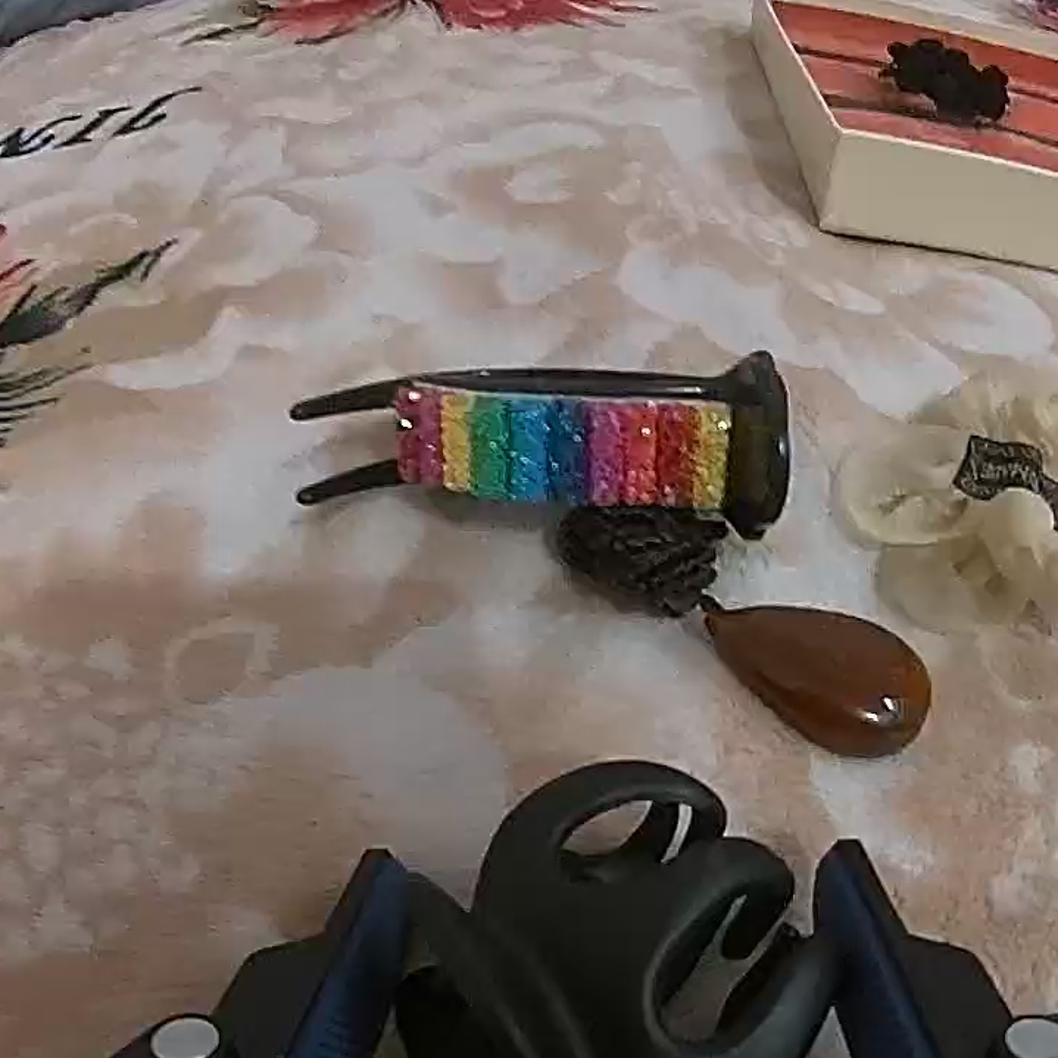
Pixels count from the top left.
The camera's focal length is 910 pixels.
To push the brown teardrop pendant away from the rainbow glitter hair clip, should I put my hand on the right or left side of the brown teardrop pendant, as seen from the camera? Answer: Left
Reading the photo row by row from the top, which of the rainbow glitter hair clip or the brown teardrop pendant would you reach first? Answer: The rainbow glitter hair clip
A scan reads the image's pixels row by row starting from the bottom. Which does it reach first, the rainbow glitter hair clip or the brown teardrop pendant? Answer: The brown teardrop pendant
Starting from the centre of the picture, which direction leads toward the brown teardrop pendant, right or left? Answer: Right
